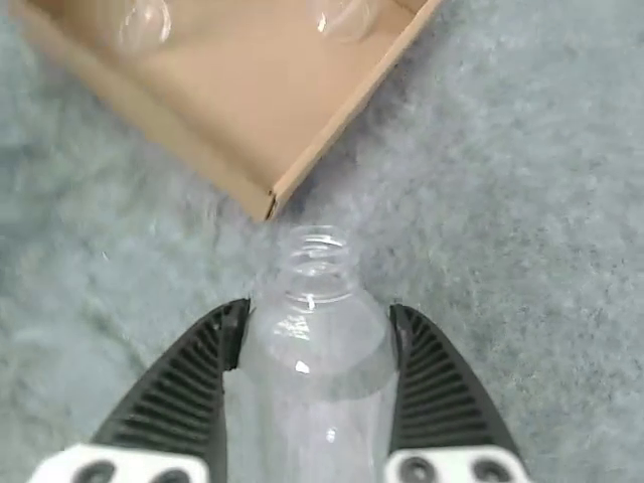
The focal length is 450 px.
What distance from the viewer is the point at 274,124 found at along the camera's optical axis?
0.26 meters

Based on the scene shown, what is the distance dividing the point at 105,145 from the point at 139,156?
0.02m

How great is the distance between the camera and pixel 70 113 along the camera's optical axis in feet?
0.79

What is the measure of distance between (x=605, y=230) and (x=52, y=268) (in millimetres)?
320

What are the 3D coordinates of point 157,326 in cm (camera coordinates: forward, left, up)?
(22.7, 8.7, -4.2)

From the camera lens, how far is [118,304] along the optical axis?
8.90 inches

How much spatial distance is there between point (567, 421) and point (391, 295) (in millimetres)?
123

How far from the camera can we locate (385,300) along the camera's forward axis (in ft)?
0.83

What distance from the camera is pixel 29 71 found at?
0.24m

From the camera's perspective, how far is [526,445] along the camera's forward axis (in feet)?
0.82

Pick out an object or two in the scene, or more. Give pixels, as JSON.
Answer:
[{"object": "uncapped bottle", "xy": [318, 353]}]

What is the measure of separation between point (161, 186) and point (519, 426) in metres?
0.23

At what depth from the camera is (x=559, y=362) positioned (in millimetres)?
266

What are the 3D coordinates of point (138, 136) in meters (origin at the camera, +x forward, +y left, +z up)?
(0.245, 0.104, 0.057)

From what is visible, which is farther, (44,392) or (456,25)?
(456,25)

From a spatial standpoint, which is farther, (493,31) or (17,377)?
(493,31)

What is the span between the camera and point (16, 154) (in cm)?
23.2
